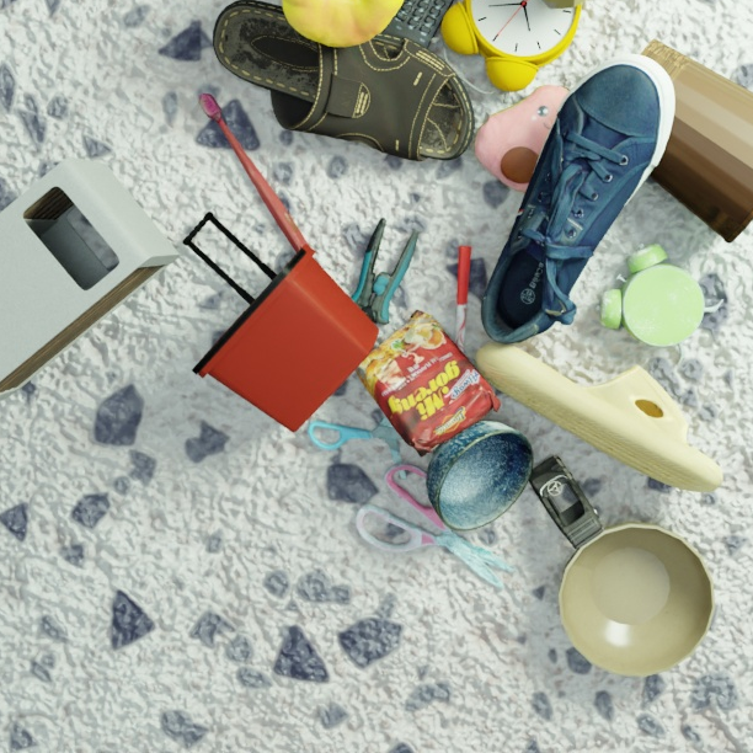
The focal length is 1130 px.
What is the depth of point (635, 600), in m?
1.09
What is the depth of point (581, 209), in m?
0.95
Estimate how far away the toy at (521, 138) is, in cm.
108.5
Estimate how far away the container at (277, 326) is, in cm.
106.4
